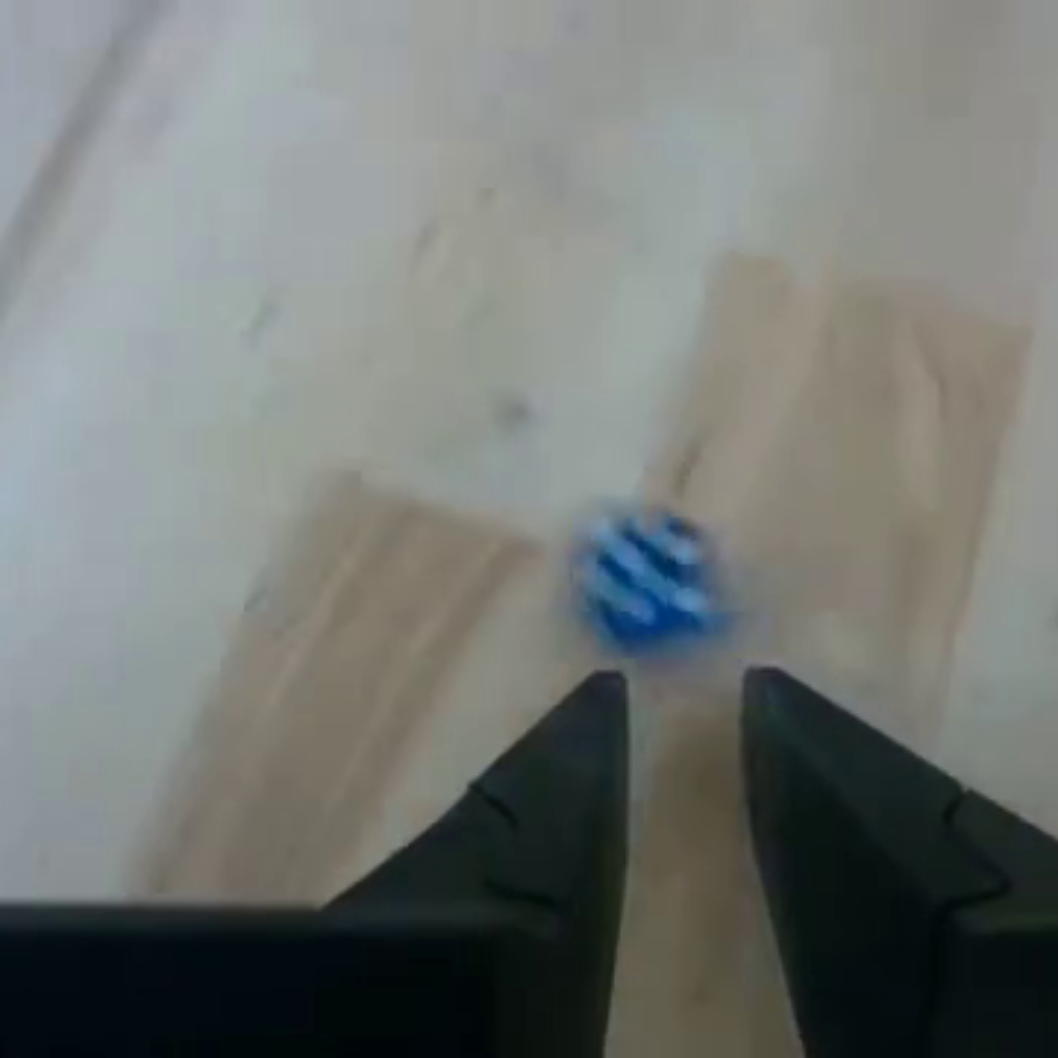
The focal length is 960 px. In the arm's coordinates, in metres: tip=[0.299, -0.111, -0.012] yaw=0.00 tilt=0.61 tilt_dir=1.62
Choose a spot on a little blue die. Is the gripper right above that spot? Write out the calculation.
Little blue die: pixel (653, 571)
Where the gripper would land: (692, 704)
Gap right in the picture ≈ -0.004 m
Gap up in the picture ≈ 0.015 m
Picture right, in the arm's axes = (cos(yaw), sin(yaw)) = (cos(0.00), sin(0.00)) = (1.000, 0.000)
Picture up, in the arm's axes = (-sin(yaw), cos(yaw)) = (0.000, 1.000)
Move = gap right * picture right + gap up * picture up = -0.004 * (1.000, 0.000) + 0.015 * (0.000, 1.000) = (-0.004, 0.015) m
New position = tip + move = (0.299, -0.111) + (-0.004, 0.015) = (0.295, -0.096) m
Distance to move = sqrt((-0.004)^2 + 0.015^2) = 0.016 m
Lined up (within 0.02 m)? 0.016 < 0.02, so yes
